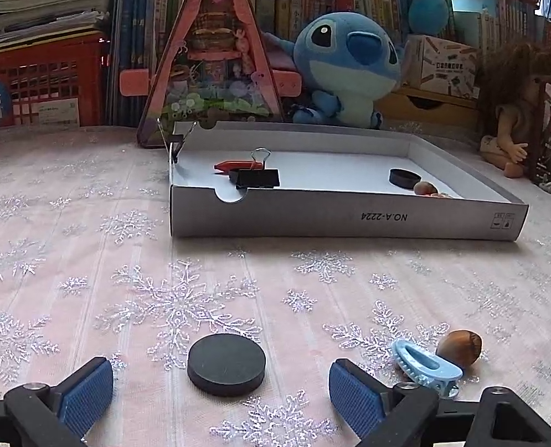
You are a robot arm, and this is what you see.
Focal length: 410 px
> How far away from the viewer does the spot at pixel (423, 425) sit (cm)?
8.0
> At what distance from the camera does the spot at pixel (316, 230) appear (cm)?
28.6
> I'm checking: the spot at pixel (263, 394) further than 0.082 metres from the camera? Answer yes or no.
yes
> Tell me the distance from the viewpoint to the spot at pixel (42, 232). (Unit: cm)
25.6
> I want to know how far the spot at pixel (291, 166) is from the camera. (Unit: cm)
43.7
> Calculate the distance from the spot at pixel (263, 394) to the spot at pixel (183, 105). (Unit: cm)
39.9
